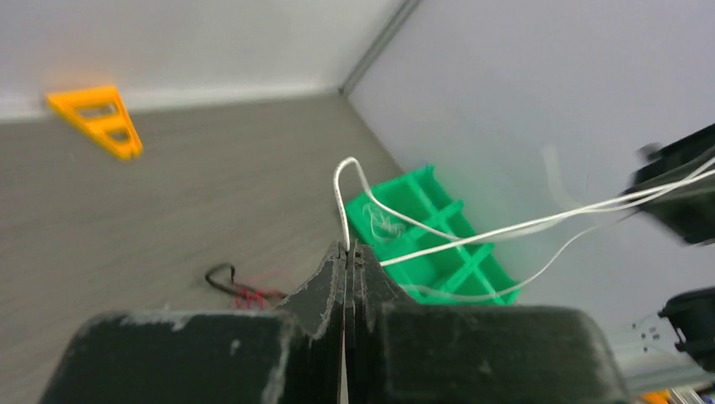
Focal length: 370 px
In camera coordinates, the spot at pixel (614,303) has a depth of 81.4 cm.
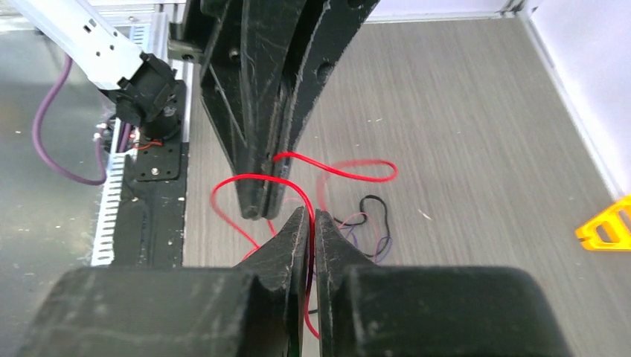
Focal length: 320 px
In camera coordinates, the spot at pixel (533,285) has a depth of 3.4 cm.
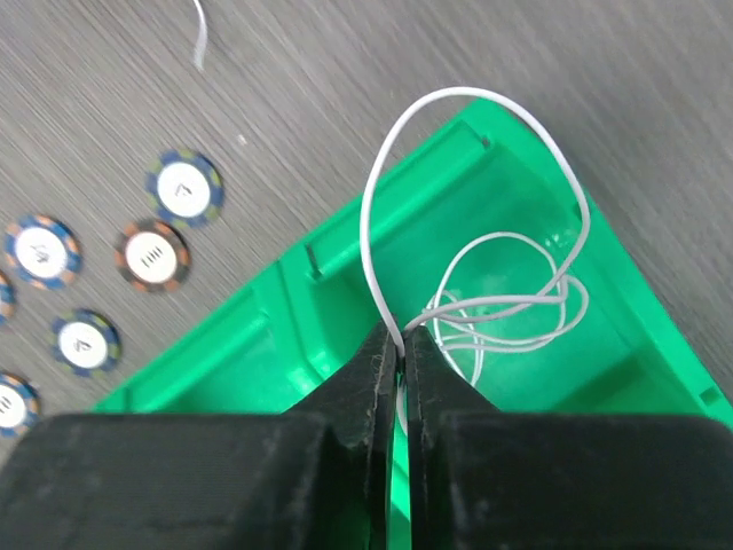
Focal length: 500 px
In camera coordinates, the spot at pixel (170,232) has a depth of 27.4 cm.
